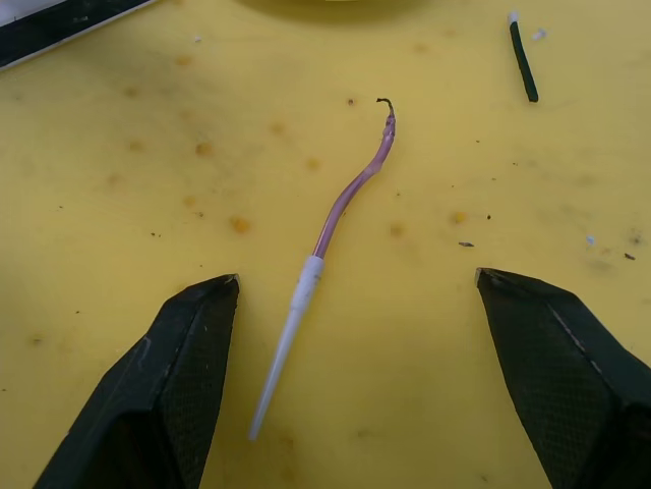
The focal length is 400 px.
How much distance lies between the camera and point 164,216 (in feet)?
0.369

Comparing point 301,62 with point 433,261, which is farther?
point 301,62

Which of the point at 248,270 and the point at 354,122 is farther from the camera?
the point at 354,122

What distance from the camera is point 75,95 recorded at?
13.1 cm

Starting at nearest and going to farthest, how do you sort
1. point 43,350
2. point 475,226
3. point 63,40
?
point 43,350, point 475,226, point 63,40

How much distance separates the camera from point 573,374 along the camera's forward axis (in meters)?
0.067

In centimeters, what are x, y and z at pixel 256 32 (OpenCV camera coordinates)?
(-2.7, -8.1, 15.3)

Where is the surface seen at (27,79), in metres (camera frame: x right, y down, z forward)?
(-0.101, -0.055, 0.133)

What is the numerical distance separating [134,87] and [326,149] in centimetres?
7.0

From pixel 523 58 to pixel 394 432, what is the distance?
149 mm

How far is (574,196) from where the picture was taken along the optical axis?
0.129 meters

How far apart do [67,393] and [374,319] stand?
7.4 cm

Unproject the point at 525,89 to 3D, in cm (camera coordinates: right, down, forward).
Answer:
(7.7, -5.9, 15.2)

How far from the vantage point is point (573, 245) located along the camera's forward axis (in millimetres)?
120

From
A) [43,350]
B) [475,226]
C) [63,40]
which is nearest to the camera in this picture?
[43,350]

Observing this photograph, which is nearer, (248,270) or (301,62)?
(248,270)

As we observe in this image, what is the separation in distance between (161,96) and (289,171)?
0.177ft

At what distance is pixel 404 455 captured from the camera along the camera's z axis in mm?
89

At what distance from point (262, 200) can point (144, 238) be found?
3.4cm

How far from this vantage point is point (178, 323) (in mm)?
77

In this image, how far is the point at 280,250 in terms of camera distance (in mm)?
110

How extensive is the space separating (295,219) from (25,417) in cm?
7.8

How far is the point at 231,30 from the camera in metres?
0.153
